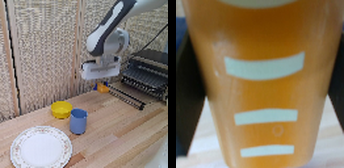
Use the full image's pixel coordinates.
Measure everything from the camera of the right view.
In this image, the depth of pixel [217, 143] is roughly 14.6 inches.
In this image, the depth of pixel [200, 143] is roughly 14.7 inches.
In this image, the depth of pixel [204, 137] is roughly 14.2 inches.
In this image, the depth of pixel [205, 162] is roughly 16.0 inches.
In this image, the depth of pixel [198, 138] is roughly 14.3 inches.
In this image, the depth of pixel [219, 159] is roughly 15.8 inches.
